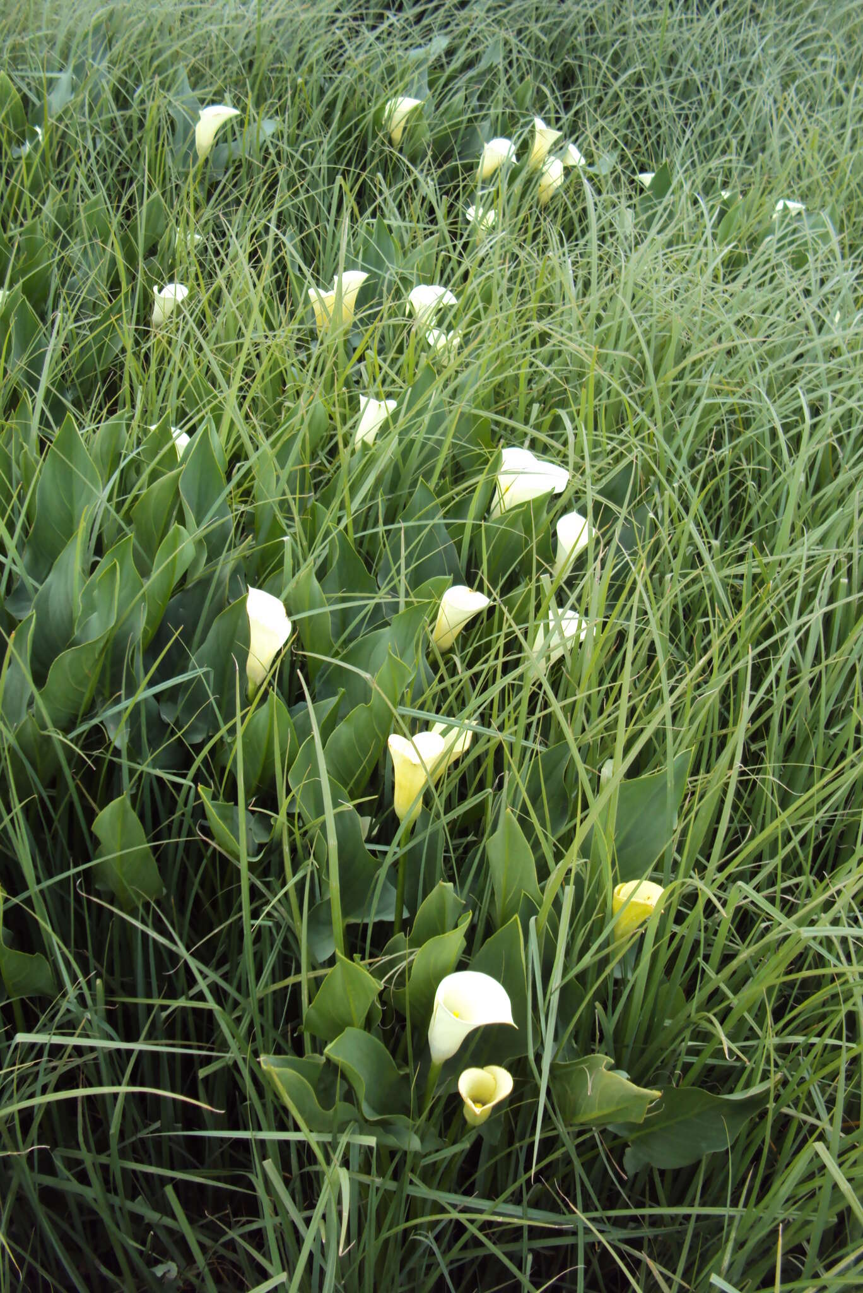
the white flower funnel at (x=264, y=634) camera range ... 1.9 m
